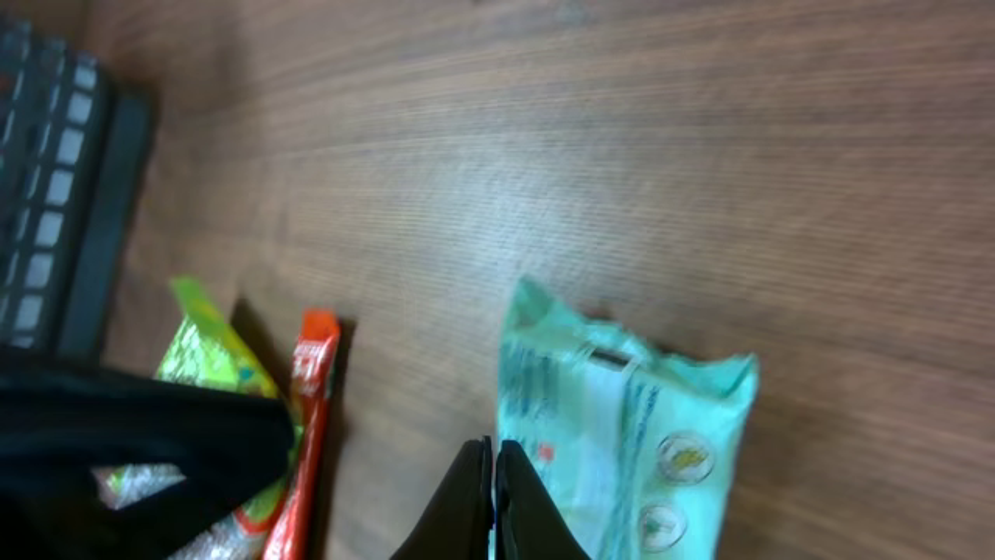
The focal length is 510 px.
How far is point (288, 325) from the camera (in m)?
0.280
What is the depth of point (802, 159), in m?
0.143
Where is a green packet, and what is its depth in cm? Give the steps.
Position in the image: (624, 414)
Edge pixels: (500, 402), (733, 464)
Size in pixels = √((733 − 500)² + (464 − 402)²) = 241 px
Actual size ≈ 6.5 cm
Distance from the camera = focal length × actual size / size in pixels = 510 × 6.5 / 241 = 13.8 cm
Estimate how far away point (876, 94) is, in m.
0.135
